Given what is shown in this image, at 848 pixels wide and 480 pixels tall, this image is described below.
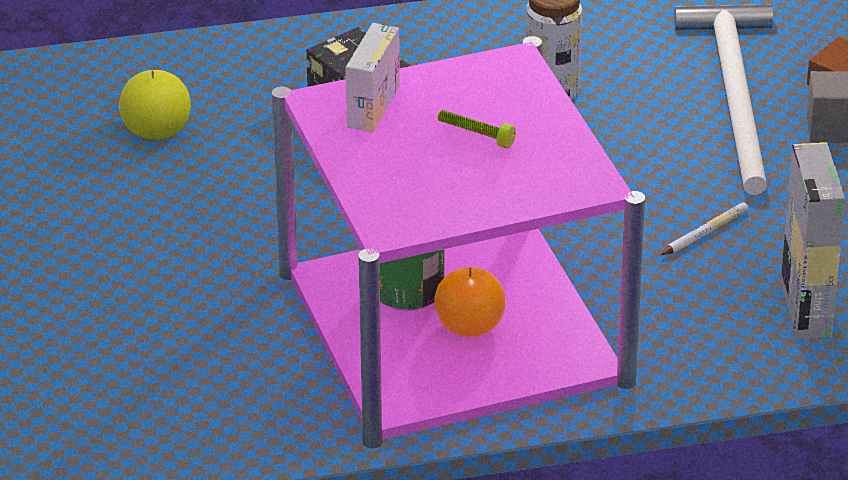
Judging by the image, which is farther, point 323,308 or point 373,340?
point 323,308

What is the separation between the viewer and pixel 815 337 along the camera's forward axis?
3.147 m

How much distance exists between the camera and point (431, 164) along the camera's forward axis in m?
2.997

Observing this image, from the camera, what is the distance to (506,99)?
3.080 m

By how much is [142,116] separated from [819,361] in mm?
783

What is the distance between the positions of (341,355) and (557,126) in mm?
316

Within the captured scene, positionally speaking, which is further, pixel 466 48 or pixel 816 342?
pixel 466 48

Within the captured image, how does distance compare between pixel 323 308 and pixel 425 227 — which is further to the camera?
pixel 323 308

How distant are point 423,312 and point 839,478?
136.8 cm

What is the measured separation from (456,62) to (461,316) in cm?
25.5

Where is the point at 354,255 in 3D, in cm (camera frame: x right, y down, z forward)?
(-7.2, 1.6, 323.8)

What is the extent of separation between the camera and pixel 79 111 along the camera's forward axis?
346.1 cm

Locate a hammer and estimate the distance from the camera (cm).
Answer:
(734,75), 346.6 cm

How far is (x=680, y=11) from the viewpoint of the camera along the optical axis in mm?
3566

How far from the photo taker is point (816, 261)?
308.6 centimetres

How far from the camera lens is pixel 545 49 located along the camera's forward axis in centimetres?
341.5

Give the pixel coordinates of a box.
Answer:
(812, 240)

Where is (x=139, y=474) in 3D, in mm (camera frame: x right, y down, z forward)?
(-271, 224, 2994)

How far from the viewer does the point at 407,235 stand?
2910mm
